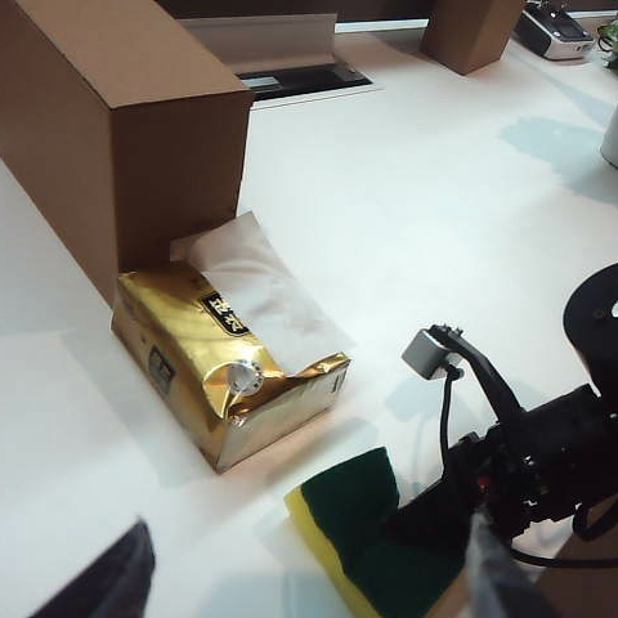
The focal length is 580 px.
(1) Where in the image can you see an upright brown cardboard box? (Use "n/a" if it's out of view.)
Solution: (103, 121)
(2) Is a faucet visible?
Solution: No.
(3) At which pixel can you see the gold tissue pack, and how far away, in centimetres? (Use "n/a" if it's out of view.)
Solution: (222, 367), 35.3 cm
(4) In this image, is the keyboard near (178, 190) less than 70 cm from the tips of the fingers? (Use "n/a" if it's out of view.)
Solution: n/a
